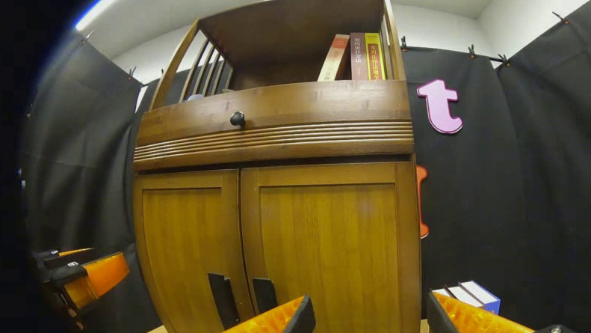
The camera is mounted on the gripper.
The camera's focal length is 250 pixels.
sensor-to-dark knob at column 236, row 119 distance (inches):
15.7
depth of the spot at column 468, row 243 (inches):
26.7
depth separation the spot at column 202, row 248 to the spot at column 477, row 60 (inches):
17.4
measured distance the spot at column 477, row 60 to the spot at column 420, row 124 (inches):
23.8
the spot at column 420, row 124 distance from viewpoint (inches):
32.4
farther one between the spot at column 261, row 159 and the spot at column 545, row 225:
spot at column 545, row 225
the spot at column 285, row 79 camera range (inches):
33.8
